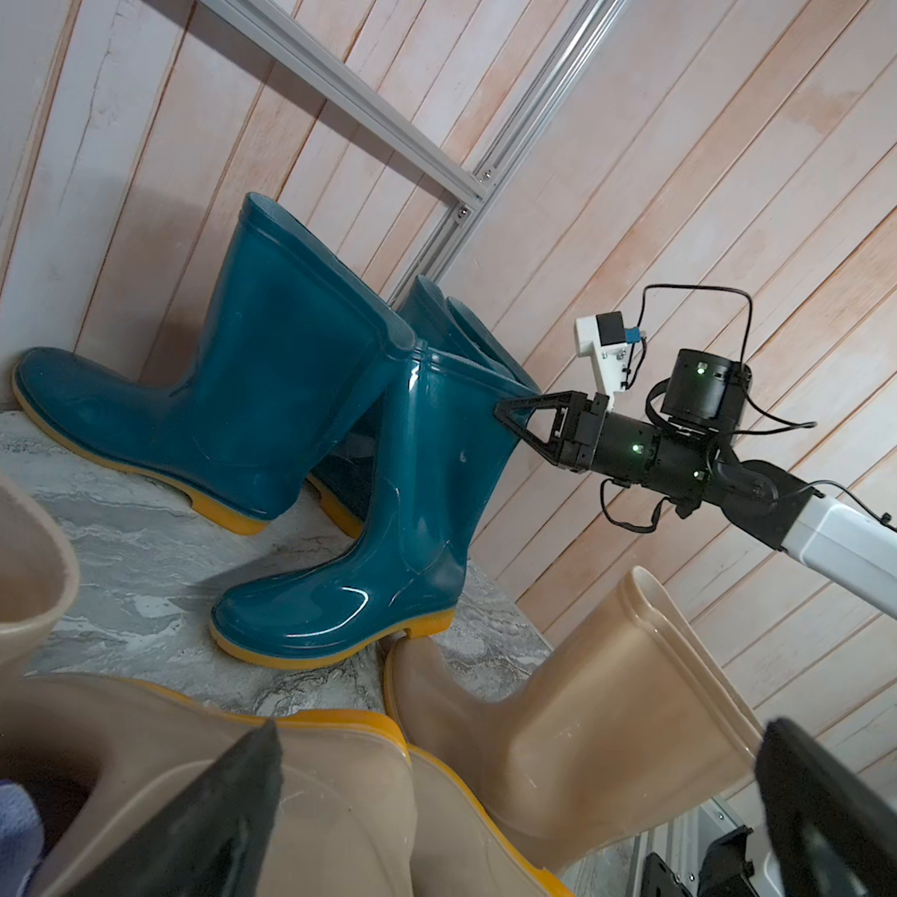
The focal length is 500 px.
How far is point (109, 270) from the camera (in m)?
0.45
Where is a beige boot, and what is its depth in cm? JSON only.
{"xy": [106, 745], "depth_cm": 20.8}
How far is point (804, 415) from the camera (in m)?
0.68
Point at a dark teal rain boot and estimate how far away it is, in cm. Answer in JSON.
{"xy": [305, 347], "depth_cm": 42.1}
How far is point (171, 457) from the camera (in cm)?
45.0
